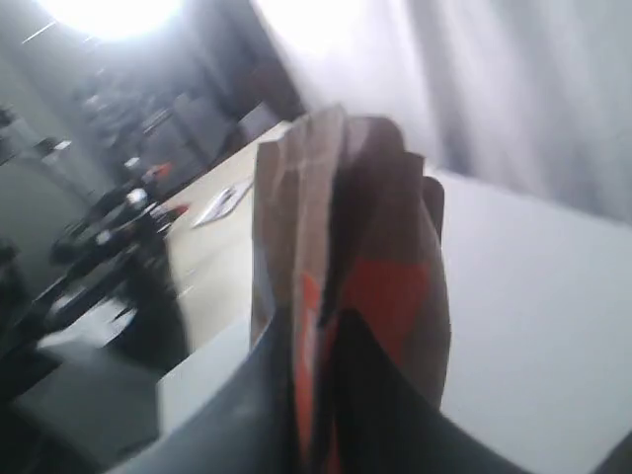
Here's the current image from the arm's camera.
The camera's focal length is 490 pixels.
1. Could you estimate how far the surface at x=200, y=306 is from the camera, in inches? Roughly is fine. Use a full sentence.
The z-distance from the camera to the surface at x=200, y=306 is 51 inches.
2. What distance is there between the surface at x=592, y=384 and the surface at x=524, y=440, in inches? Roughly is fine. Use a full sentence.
From the surface at x=592, y=384 to the surface at x=524, y=440 it is 4 inches.
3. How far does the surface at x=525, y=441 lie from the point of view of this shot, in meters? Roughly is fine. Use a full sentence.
The depth of the surface at x=525, y=441 is 0.55 meters.
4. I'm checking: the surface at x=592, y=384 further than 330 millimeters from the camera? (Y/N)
Y
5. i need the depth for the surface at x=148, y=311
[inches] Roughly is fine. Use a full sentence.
Looking through the camera, the surface at x=148, y=311 is about 54 inches away.
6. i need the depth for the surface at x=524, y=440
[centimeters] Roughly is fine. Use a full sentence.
In this image, the depth of the surface at x=524, y=440 is roughly 55 centimeters.
